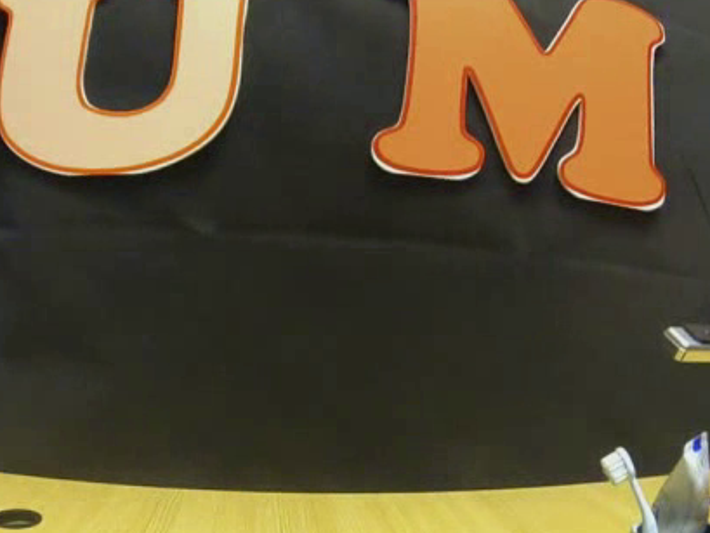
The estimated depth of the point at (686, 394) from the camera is 69.2 cm.
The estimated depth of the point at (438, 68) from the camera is 61.5 cm.
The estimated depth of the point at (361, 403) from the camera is 61.1 cm.
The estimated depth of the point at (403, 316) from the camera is 61.7 cm.
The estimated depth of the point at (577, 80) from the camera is 64.3 cm.
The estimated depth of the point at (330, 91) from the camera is 59.8 cm.
